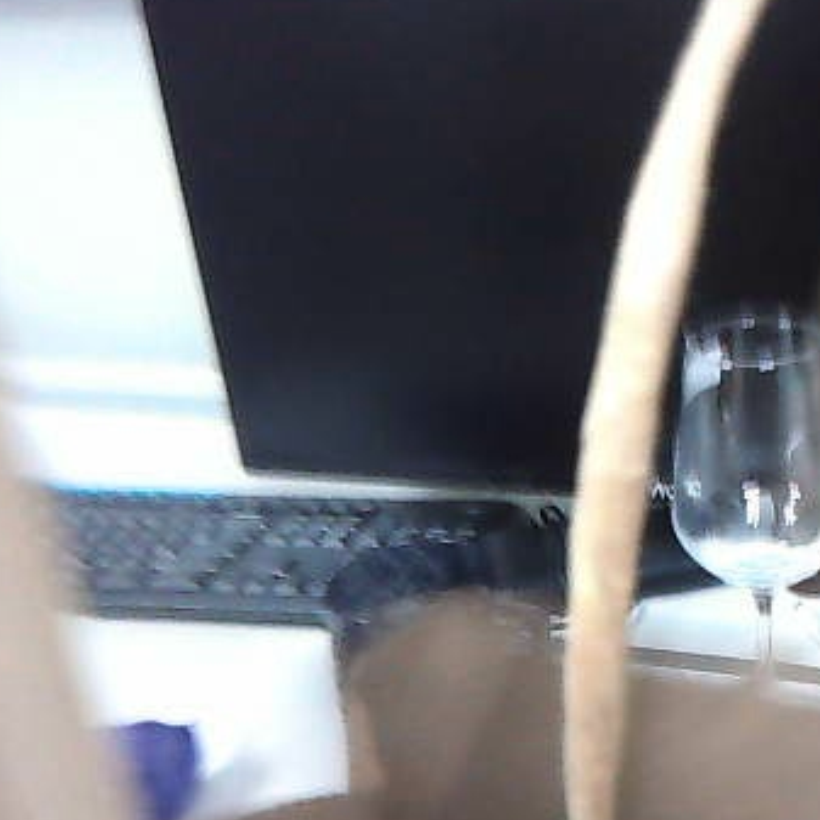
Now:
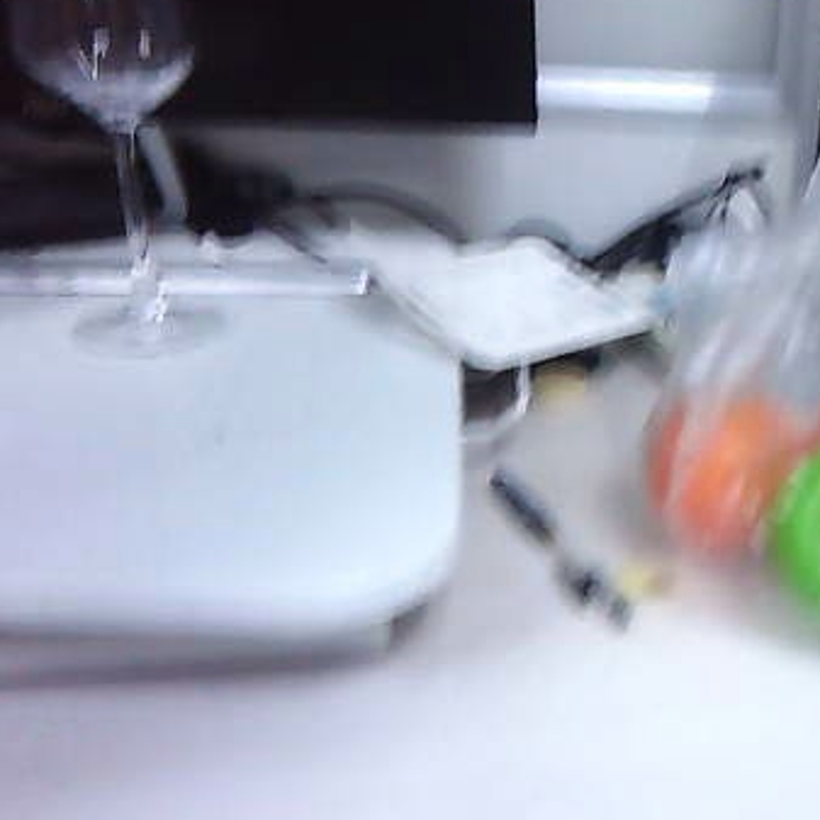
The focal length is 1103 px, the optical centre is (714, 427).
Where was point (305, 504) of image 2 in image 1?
out of view
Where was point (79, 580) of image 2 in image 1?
out of view
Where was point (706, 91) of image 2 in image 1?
out of view
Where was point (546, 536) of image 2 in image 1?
out of view
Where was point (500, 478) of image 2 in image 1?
out of view
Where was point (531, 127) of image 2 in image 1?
out of view
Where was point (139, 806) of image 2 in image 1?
out of view
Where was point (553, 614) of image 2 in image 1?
out of view
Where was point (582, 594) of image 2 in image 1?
out of view
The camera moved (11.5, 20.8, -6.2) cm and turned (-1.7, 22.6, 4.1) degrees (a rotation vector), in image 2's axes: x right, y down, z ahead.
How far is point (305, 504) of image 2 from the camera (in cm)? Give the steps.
Same point in image 1: out of view, so can't triangulate
Estimated depth ≈ 42.4 cm
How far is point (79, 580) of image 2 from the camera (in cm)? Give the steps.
Same point in image 1: out of view, so can't triangulate
Estimated depth ≈ 37.0 cm
